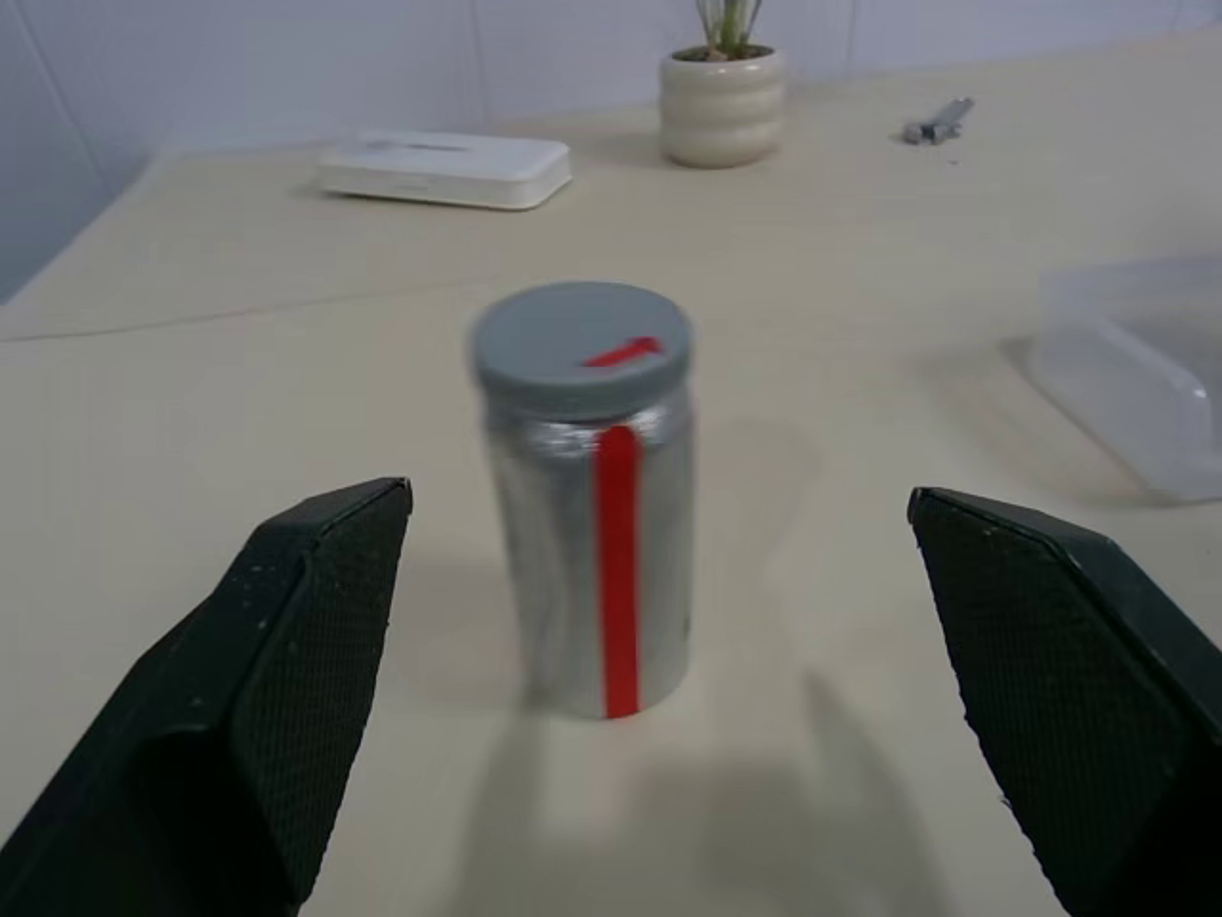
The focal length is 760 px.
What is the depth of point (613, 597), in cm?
15.8
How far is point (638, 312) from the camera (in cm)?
14.6
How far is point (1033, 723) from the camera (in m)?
0.074
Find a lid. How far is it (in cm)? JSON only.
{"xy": [562, 352], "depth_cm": 13.5}
